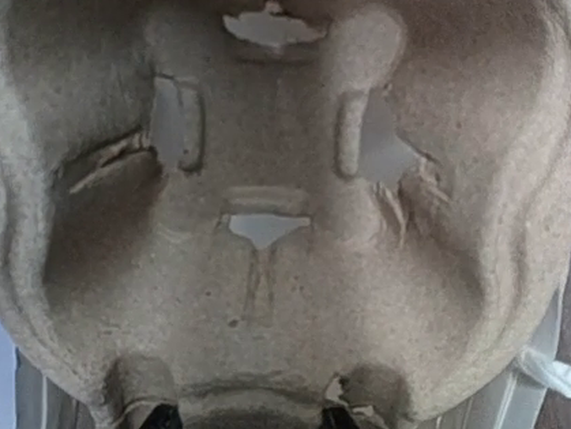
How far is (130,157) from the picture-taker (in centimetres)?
8.3

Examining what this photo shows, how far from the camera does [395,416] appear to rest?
8.6 cm

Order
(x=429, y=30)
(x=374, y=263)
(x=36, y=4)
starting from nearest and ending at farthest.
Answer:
(x=36, y=4)
(x=429, y=30)
(x=374, y=263)

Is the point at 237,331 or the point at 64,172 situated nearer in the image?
the point at 64,172

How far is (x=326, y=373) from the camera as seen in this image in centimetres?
8.6

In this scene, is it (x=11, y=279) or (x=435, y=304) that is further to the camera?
(x=435, y=304)

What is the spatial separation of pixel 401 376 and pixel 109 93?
0.076m

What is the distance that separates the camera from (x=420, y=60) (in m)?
0.081

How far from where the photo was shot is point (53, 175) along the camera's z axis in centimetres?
6.1

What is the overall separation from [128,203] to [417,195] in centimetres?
5.7

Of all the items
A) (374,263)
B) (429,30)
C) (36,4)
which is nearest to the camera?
(36,4)

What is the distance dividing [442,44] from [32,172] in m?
0.071

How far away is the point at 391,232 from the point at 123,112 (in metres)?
0.061

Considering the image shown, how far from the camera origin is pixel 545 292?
0.226ft

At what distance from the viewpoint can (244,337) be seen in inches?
3.47

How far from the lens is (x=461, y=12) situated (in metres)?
0.067

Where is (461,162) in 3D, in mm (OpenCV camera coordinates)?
(30, -9, 75)

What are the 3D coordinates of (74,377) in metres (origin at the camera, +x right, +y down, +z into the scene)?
(-0.038, 0.031, 0.074)

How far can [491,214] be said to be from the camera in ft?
0.220

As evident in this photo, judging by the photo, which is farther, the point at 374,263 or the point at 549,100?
the point at 374,263

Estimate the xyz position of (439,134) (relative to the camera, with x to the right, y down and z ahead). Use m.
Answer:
(0.028, -0.014, 0.079)

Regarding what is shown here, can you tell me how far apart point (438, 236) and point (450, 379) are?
0.089ft

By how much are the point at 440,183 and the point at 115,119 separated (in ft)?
0.196
